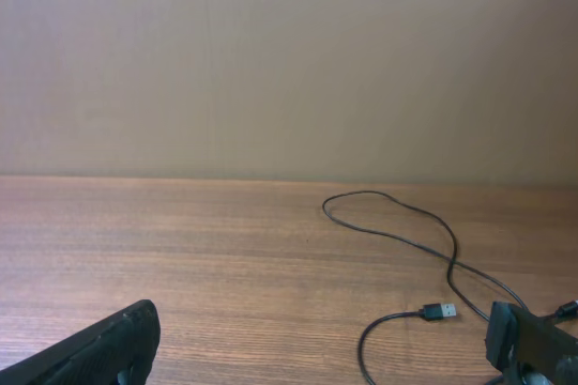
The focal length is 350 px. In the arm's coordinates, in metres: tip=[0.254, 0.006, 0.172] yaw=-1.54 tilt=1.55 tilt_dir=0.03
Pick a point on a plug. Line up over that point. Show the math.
Plug: pixel (442, 311)
Where the gripper would land: below the picture
Gap right in the picture ≈ 0.112 m
Gap up in the picture ≈ 0.183 m
Picture right, in the arm's axes = (cos(yaw), sin(yaw)) = (cos(-1.54), sin(-1.54)) = (0.031, -1.000)
Picture up, in the arm's axes = (-sin(yaw), cos(yaw)) = (1.000, 0.031)
Move = gap right × picture right + gap up × picture up = 0.112 × (0.031, -1.000) + 0.183 × (1.000, 0.031) = (0.186, -0.106) m
New position = tip + move = (0.254, 0.006) + (0.186, -0.106) = (0.440, -0.100) m
Distance to move = √(0.186² + (-0.106)²) = 0.214 m
Lined up to begin with (within 0.02 m)? 0.214 ≥ 0.02, so no
